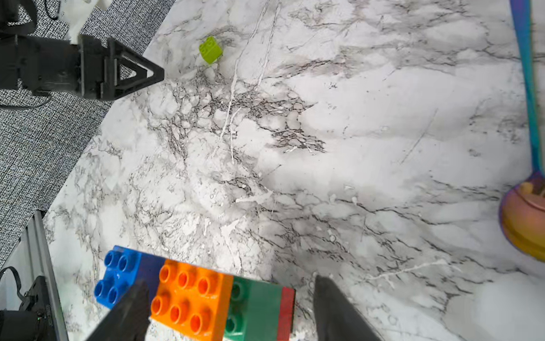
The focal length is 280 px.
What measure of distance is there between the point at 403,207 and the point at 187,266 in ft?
0.57

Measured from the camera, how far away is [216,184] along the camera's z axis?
13.88 inches

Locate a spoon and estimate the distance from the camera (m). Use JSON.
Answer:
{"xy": [532, 116], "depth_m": 0.221}

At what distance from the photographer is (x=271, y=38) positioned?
0.40 m

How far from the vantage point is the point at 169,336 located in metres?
0.31

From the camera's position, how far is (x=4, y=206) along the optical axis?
58.2 centimetres

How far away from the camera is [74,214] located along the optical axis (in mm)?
523

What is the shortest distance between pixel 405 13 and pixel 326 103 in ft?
0.39

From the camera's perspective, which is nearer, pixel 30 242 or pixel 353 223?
pixel 353 223

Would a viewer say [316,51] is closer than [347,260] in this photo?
No

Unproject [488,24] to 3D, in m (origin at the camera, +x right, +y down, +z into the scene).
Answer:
(0.182, -0.119, 0.259)

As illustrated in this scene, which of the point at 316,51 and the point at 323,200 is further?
the point at 316,51

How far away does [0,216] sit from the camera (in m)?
0.58

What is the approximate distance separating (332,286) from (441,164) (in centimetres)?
18.7

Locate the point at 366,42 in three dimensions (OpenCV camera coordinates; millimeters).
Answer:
(102, -134, 315)

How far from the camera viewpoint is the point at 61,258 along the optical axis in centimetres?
48.6

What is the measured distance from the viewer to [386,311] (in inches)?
8.88

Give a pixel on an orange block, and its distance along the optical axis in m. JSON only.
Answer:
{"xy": [191, 304], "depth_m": 0.154}

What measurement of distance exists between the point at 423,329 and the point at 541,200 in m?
0.10
